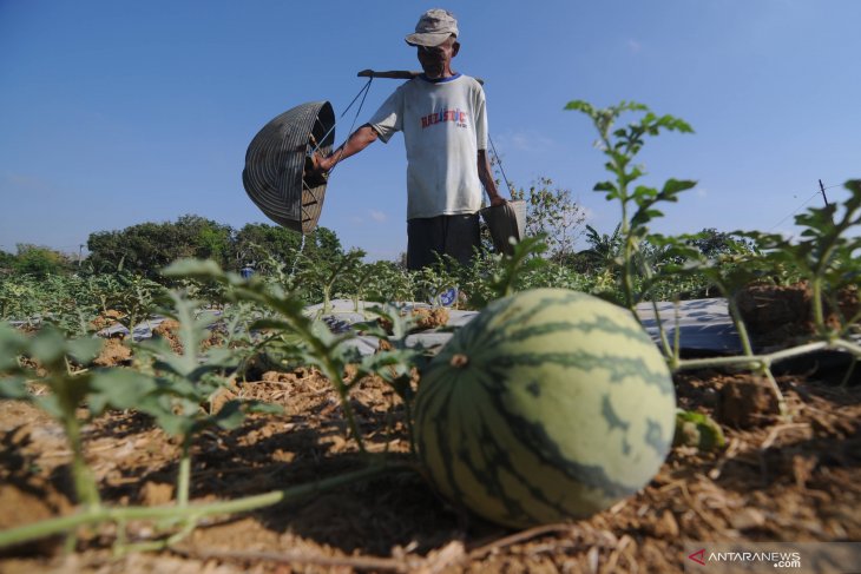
Looking through the camera, the wooden carrying pole is about 2.25 metres away.
The distance from the camera to the farmer standing in field is 2.07 metres.
The nearer to the camera, of point 458,100 and point 583,361, is point 583,361.
The z-distance from the camera to point 771,467 is 0.70 metres.
The vector from the farmer standing in field located at 435,146 to point 771,467 has a length of 1.59 metres.
Measured from the camera, point 762,315 is 0.94 metres away.
